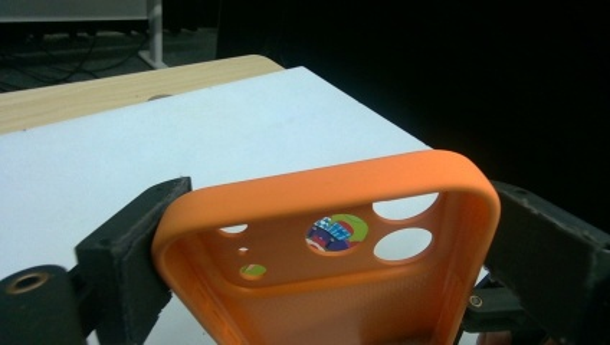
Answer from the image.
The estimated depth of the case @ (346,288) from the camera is 4 in.
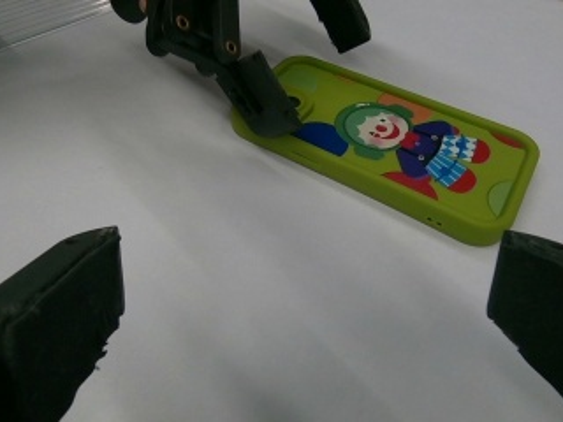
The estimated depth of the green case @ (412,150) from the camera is 8 in.
